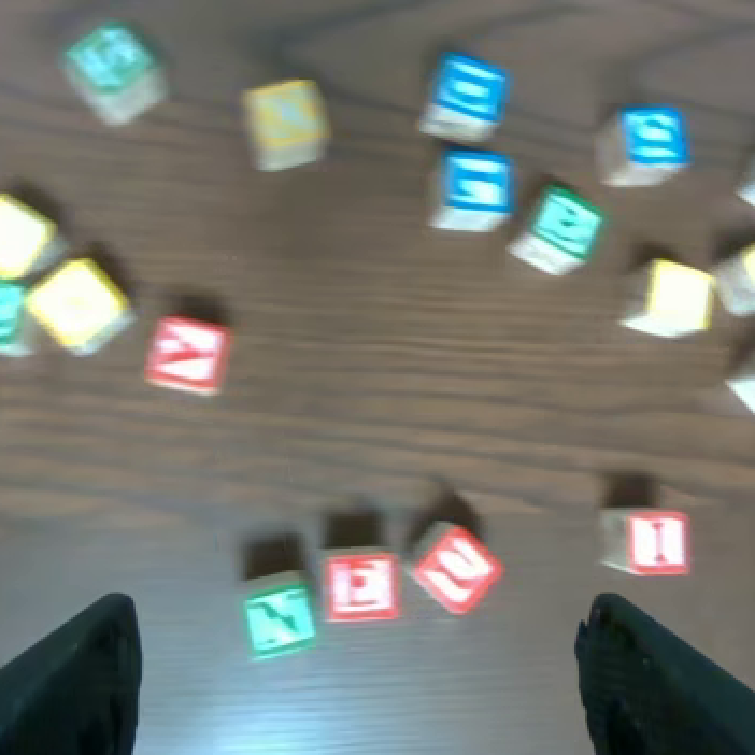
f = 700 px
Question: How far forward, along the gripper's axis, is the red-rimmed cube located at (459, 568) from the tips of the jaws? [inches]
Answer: About 7.3 in.

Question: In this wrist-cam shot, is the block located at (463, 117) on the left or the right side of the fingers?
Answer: The answer is right.

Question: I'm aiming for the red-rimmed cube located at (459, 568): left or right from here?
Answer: Confirmed: right.

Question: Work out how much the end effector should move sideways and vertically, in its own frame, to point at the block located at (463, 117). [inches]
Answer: It's 2.1 in right and 1.6 in up in the gripper's frame.

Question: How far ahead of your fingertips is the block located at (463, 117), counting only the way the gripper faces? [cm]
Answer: Around 30.3 cm to go.

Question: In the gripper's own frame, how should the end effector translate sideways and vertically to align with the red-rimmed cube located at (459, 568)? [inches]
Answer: Move 1.9 in right and 5.8 in down.

